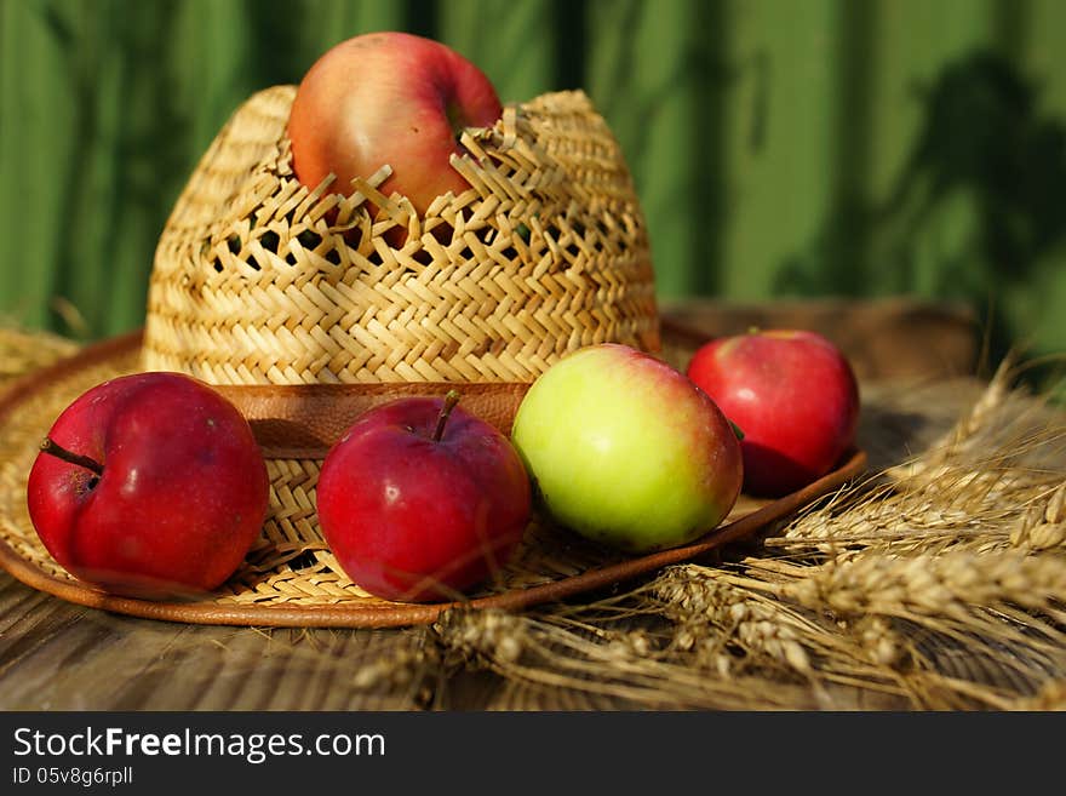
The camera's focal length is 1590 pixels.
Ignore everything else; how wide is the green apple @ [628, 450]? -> 0.074 m
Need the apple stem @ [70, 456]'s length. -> 0.020 m
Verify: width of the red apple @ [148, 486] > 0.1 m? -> no
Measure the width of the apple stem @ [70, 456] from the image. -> 0.003 m
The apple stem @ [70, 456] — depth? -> 0.471 m
